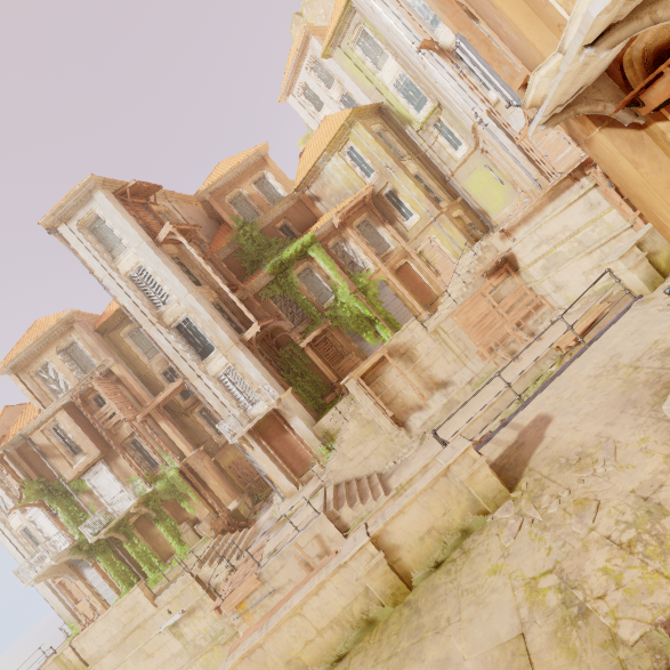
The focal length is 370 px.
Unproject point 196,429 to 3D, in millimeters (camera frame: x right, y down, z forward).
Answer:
(-9756, 6726, 26046)

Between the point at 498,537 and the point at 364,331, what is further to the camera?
the point at 364,331

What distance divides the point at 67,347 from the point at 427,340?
23.5 metres

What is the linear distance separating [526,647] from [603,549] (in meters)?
1.43

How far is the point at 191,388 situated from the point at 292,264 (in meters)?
9.67

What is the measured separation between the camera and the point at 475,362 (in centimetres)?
1815

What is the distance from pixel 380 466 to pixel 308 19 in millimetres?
50115

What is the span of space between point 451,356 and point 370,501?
8016 mm

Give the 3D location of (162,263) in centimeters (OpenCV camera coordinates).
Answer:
(-961, -401, 2071)

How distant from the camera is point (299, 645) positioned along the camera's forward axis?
6.12 metres

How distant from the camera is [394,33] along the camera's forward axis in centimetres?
1829

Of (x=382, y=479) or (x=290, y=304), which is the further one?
(x=290, y=304)

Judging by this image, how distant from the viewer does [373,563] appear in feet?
19.9

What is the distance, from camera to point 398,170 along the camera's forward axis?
23.1 meters

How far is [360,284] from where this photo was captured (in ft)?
77.5

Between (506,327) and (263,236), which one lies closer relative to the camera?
(506,327)

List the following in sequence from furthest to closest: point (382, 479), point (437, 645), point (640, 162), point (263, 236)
point (263, 236)
point (382, 479)
point (437, 645)
point (640, 162)

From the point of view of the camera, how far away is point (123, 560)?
78.0 feet

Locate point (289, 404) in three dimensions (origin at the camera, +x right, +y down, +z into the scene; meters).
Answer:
(-2.50, 3.85, 20.16)

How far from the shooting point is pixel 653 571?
3.58m

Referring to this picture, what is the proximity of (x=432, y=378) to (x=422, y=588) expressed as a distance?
506 inches

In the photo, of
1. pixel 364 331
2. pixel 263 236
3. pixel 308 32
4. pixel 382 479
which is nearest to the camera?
pixel 382 479

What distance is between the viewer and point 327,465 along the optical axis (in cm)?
1916
